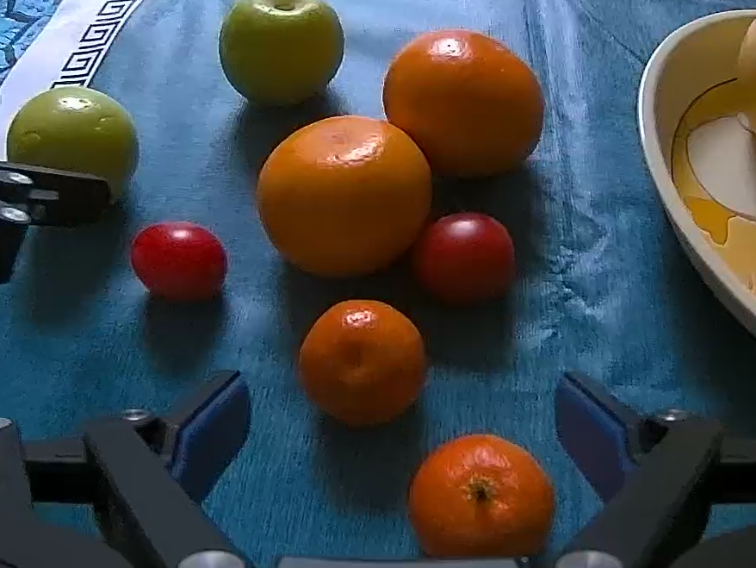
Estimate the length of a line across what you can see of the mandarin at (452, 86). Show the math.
Physical span ≈ 5.9 cm
Endpoints: (412, 41), (521, 162)
Apparent span = √((521 − 412)² + (162 − 41)²) = 163 px
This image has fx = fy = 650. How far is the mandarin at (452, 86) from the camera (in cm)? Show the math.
Depth = focal length × physical span ÷ apparent span = 650 × 5.9 ÷ 163 = 23.5 cm
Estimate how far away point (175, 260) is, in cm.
20.5
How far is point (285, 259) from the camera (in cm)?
23.1
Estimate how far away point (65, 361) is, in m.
0.207
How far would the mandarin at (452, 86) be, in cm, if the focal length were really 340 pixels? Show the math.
Depth = focal length × physical span ÷ apparent span = 340 × 5.9 ÷ 163 = 12.3 cm
